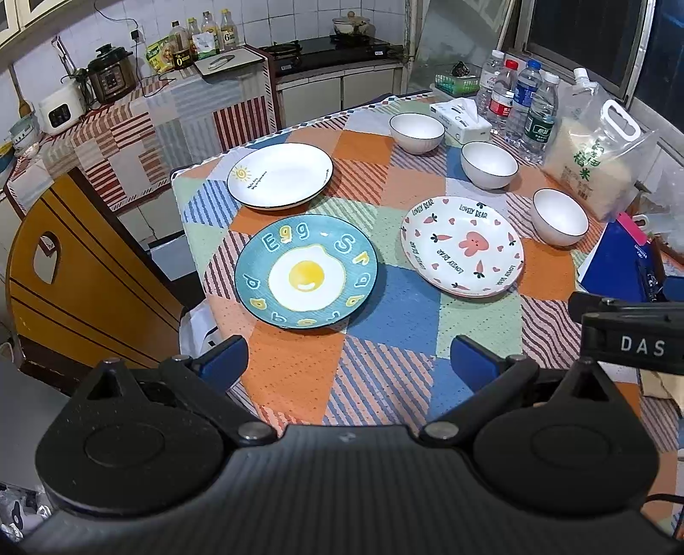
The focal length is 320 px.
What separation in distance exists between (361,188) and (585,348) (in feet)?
1.650

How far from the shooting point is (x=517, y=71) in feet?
1.893

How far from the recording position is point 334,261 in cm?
46.8

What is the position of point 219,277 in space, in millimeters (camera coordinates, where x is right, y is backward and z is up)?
(-194, -463, -22)

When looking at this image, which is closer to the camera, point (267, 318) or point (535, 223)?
point (267, 318)

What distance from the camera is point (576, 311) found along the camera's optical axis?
0.498ft

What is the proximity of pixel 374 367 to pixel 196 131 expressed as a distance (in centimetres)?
130.1

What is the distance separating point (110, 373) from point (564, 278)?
56.9 centimetres

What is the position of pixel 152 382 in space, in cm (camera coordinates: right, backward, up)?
(-5.9, -7.9, -3.6)

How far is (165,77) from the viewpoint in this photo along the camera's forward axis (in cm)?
112.5

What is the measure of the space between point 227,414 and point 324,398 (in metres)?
0.311

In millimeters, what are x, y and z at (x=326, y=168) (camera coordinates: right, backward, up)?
(-36, -579, 177)

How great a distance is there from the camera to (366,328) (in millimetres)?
409

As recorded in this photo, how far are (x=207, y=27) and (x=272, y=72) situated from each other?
20.09 inches

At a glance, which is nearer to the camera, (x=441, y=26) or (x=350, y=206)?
(x=350, y=206)

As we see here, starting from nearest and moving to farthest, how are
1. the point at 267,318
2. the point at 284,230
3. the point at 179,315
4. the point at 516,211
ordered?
the point at 267,318
the point at 284,230
the point at 516,211
the point at 179,315

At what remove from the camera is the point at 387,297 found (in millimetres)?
437

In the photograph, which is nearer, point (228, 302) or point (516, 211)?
point (228, 302)

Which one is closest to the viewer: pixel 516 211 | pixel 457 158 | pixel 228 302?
pixel 228 302

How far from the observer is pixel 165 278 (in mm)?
685

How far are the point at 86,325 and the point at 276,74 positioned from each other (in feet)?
4.418

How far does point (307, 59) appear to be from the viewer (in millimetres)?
1307

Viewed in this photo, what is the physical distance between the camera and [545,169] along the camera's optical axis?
0.603m
